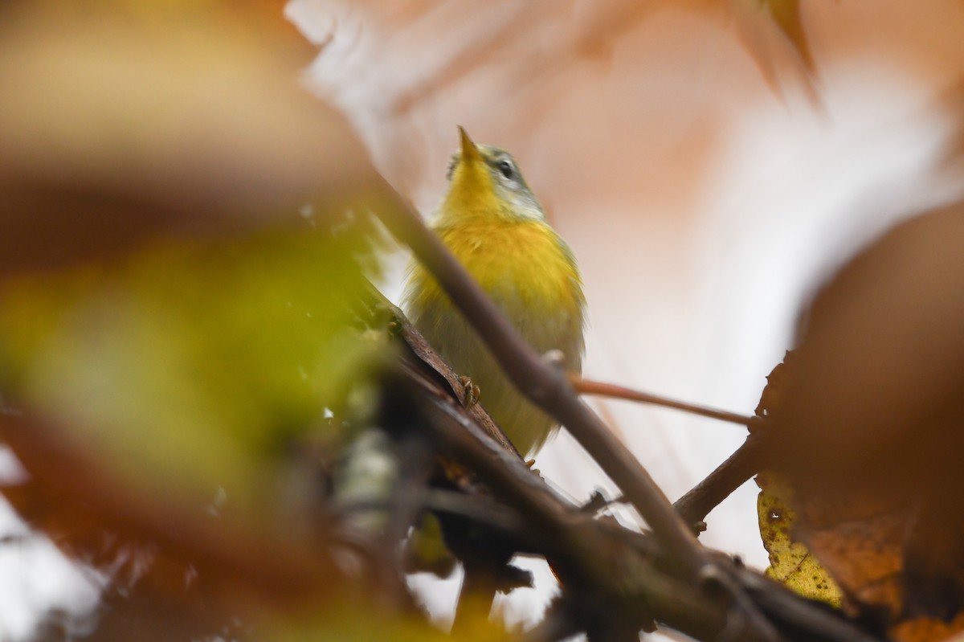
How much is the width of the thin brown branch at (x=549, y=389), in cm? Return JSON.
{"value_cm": 0.8}
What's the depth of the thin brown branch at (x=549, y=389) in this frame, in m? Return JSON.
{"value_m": 0.285}
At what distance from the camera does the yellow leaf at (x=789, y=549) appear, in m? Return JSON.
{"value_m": 0.382}
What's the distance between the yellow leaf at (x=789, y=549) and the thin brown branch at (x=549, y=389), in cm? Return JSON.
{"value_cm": 13.2}
